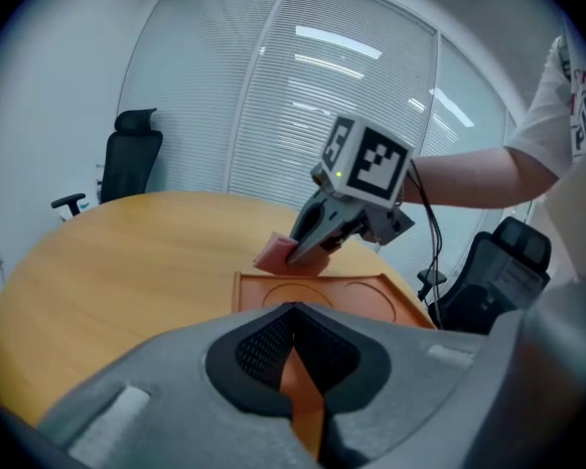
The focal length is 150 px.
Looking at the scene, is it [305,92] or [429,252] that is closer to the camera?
[305,92]

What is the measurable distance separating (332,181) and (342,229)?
0.065 m

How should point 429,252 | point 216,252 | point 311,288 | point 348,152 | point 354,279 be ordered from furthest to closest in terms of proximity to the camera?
point 429,252
point 216,252
point 354,279
point 311,288
point 348,152

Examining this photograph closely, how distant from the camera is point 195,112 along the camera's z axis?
2.157 ft

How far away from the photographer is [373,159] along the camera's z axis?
117 mm

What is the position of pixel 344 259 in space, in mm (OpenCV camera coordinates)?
(154, 74, 437)

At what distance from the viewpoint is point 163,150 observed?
751 millimetres

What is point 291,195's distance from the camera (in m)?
0.880

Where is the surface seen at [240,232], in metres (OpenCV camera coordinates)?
(-0.149, -0.004, 0.415)

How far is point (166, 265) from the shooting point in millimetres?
232

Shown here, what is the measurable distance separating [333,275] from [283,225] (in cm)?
26.8

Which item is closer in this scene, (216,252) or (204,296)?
(204,296)

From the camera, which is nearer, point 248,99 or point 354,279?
point 354,279

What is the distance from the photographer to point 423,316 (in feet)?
0.531

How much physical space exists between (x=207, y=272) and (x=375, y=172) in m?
0.294

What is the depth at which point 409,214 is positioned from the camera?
2.957 feet

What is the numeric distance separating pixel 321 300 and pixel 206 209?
49.5cm

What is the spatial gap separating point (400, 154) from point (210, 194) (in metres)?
0.743

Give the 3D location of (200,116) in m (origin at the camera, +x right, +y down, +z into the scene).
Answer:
(-0.549, -0.693, 0.672)

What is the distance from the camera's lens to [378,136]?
107 millimetres

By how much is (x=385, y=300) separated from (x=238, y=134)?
959 millimetres

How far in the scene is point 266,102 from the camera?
2.134 feet

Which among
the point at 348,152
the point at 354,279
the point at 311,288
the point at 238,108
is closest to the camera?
the point at 348,152
